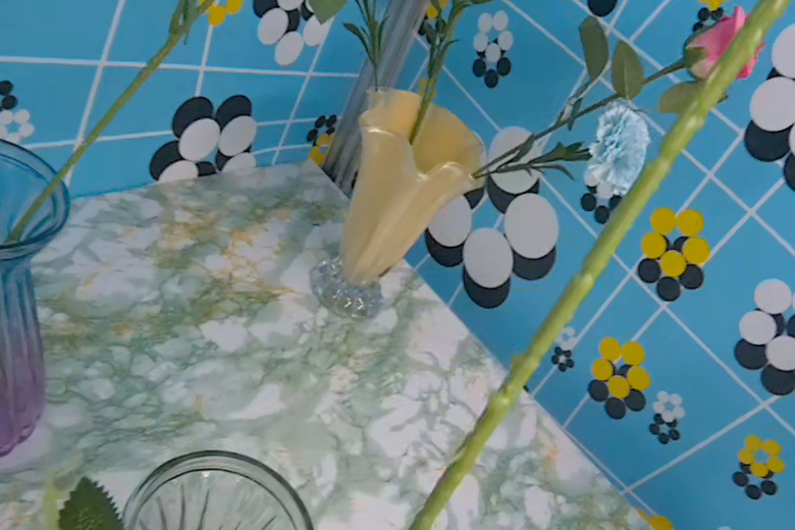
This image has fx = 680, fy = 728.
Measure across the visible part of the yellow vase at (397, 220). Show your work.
True size ≈ 23.9 cm
Edges: (370, 312), (432, 107)
Size in pixels = sqrt((432 - 370)^2 + (312 - 107)^2) = 214 px
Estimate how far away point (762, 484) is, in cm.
78.7
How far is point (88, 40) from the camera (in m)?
0.649
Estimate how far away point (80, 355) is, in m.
0.636
